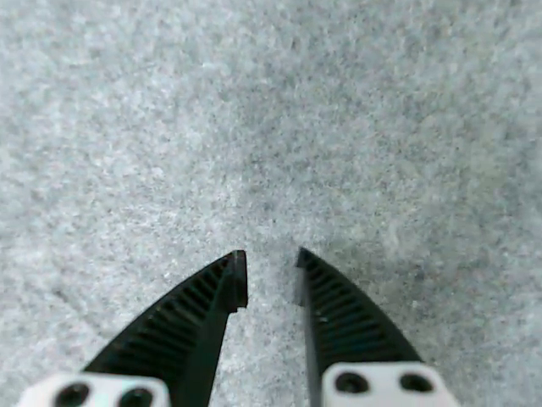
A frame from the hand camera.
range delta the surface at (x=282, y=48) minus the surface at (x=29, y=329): -31mm
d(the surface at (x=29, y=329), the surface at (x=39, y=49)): 109mm
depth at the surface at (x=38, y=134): 137mm
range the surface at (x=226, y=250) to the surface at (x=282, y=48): 75mm
